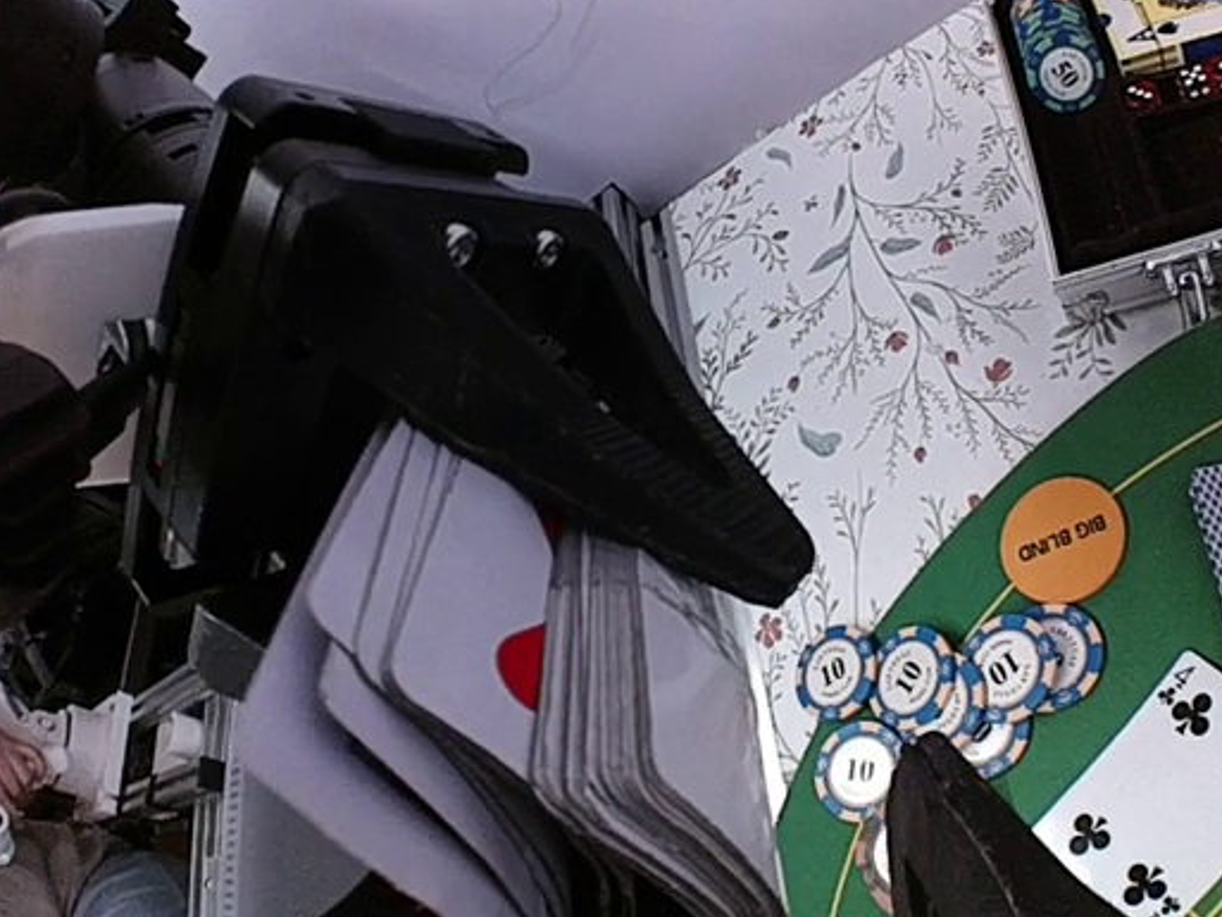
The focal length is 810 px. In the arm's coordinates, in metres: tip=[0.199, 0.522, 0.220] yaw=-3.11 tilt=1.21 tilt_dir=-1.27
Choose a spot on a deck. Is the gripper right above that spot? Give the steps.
Deck: at (601, 722)
Going straight down, the gripper lands at: (710, 775)
Offset right in the image ≈ 0.008 m (measured parallel to the ground, though from here the point appears left of the landing spot)
Offset up in the image ≈ 0.001 m
Image right, in the arm's axes = (cos(yaw), sin(yaw)) = (cos(-3.11), sin(-3.11)) = (-1.000, -0.032)
Image up, in the arm's axes = (-sin(yaw), cos(yaw)) = (0.032, -1.000)
Move = offset right × image right + offset up × image up = 0.008 × (-1.000, -0.032) + 0.001 × (0.032, -1.000) = (-0.008, -0.001) m
Target = tip + move = (0.199, 0.522) + (-0.008, -0.001) = (0.191, 0.521) m
Length of the move = √((-0.008)² + (-0.001)²) = 0.008 m
Lined up (within 0.02 m)? 0.008 < 0.02, so yes
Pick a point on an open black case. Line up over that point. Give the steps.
Open black case: at (1220, 8)
Going straight down, the gripper lands at: (710, 775)
Offset right in the image ≈ 0.187 m
Offset up in the image ≈ 0.302 m
Image right, in the arm's axes = (cos(yaw), sin(yaw)) = (cos(-3.11), sin(-3.11)) = (-1.000, -0.032)
Image up, in the arm's axes = (-sin(yaw), cos(yaw)) = (0.032, -1.000)
Move = offset right × image right + offset up × image up = 0.187 × (-1.000, -0.032) + 0.302 × (0.032, -1.000) = (-0.177, -0.308) m
Target = tip + move = (0.199, 0.522) + (-0.177, -0.308) = (0.022, 0.214) m
Length of the move = √((-0.177)² + (-0.308)²) = 0.355 m
Lined up before the move (within 0.02 m)? 0.355 ≥ 0.02, so no
